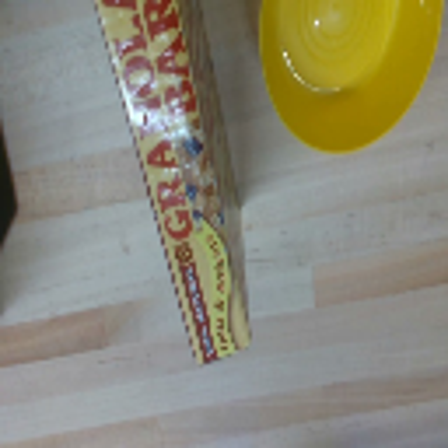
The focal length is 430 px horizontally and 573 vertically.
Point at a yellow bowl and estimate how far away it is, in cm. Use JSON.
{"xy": [351, 68], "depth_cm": 31.5}
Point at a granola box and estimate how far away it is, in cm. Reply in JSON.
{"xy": [183, 166], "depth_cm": 18.6}
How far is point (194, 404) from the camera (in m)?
0.419
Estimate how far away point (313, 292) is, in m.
0.375
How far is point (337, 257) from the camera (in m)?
0.363
